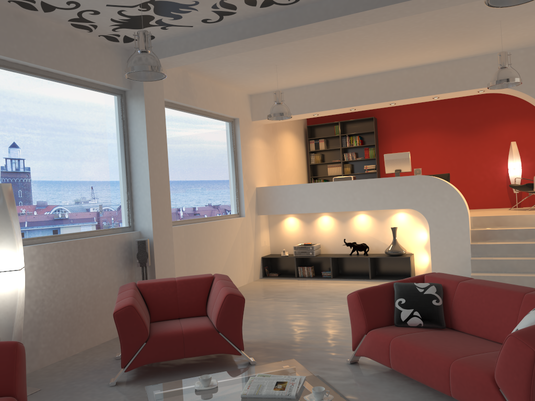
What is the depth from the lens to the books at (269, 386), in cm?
297.4
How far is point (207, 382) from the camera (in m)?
3.037
